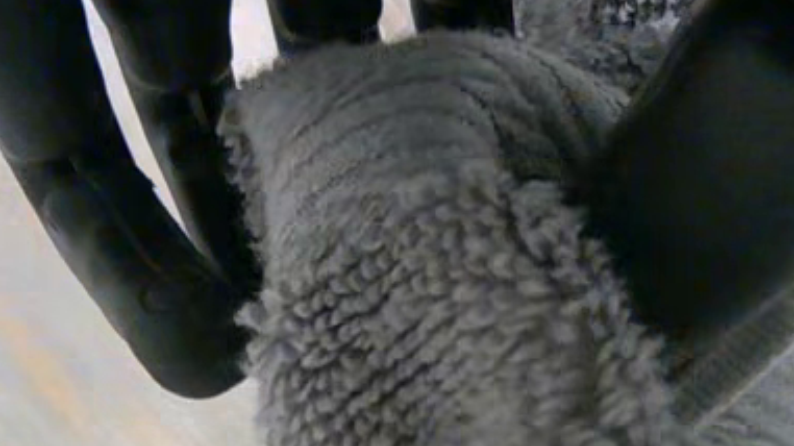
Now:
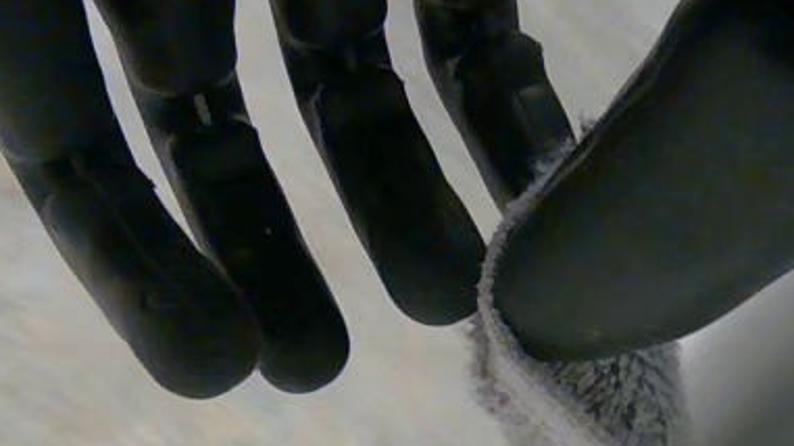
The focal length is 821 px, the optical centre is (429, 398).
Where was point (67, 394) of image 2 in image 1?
out of view
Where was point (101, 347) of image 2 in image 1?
out of view
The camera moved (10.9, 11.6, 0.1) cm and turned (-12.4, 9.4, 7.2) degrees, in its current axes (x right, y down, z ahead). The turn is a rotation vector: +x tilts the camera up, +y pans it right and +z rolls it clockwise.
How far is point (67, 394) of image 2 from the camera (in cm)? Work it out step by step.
Match in image 1: out of view, so can't triangulate
Depth by eye ≈ 54.3 cm
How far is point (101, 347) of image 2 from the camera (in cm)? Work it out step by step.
Match in image 1: out of view, so can't triangulate
Depth by eye ≈ 54.5 cm
